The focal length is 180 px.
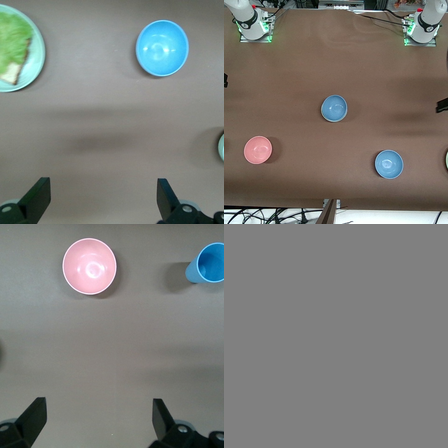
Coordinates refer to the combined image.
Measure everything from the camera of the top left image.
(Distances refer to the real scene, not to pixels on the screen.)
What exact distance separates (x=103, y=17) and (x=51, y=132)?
0.339 m

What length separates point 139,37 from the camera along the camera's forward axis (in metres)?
0.459

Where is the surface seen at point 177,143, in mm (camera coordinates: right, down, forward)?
(205, 98, 553)

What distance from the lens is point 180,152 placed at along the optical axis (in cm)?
56.0

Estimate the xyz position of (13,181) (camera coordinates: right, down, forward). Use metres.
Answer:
(-0.282, 0.198, 0.516)

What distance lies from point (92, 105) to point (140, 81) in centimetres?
15.0

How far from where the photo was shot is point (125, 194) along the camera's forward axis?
561 mm

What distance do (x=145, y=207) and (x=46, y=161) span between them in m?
0.344

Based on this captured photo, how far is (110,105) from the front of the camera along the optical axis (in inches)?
20.06

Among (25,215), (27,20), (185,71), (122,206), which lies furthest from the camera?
(122,206)

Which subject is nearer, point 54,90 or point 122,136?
point 54,90

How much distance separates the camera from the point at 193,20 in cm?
49.9

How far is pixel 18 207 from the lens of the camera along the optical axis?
0.108 m

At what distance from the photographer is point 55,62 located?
47.8cm

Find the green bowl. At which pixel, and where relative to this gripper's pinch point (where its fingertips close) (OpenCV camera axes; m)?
[222, 142], offset (0.341, 0.028, 0.370)

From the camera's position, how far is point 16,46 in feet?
1.424

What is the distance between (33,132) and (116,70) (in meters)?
0.285

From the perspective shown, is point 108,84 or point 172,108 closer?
point 108,84
